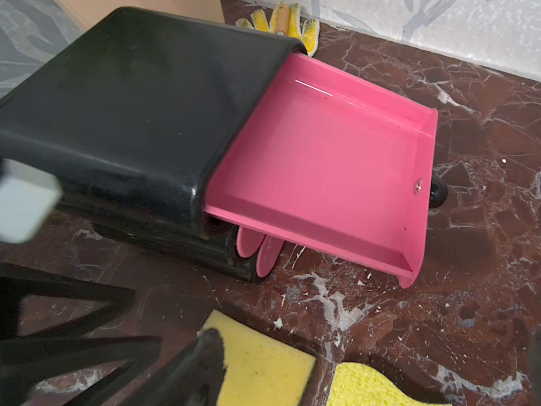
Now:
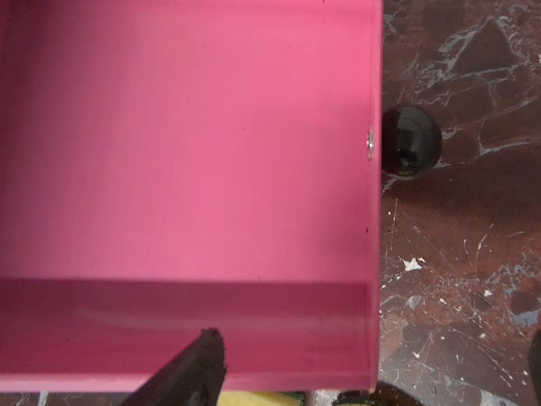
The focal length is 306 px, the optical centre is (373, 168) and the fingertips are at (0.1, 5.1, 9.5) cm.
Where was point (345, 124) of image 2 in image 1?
[403, 179]
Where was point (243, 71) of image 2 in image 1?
[353, 144]
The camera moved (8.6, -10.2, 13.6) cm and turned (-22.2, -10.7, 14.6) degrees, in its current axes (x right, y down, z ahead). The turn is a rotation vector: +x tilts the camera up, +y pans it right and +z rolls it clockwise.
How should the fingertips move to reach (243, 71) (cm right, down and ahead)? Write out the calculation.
In image 1: (353, 144)
Lens distortion: small
Corrected for the turn = (353, 144) rotated by (22.2, 10.7, -14.6) degrees = (389, 14)
Disparity in x = 389 - 243 = 146 px
Pixels from centre = 389 - 373 = 16 px
Depth = (focal length × move right - pixels from centre × move ahead) / disparity = (306 × 8.6 - 16 × 13.6) / 146 = (2631.6 - 217.6) / 146 = 2414 / 146 = 16.5 cm
Right of the camera ≈ -7.0 cm
Down from the camera ≈ -4.9 cm
From the fingertips = (right, down, depth) - fingertips = (-7.0, -4.9, 16.5) - (0.1, 5.1, 9.5) = (-7.1, -10.0, 7.0) cm
Between the fingers? no
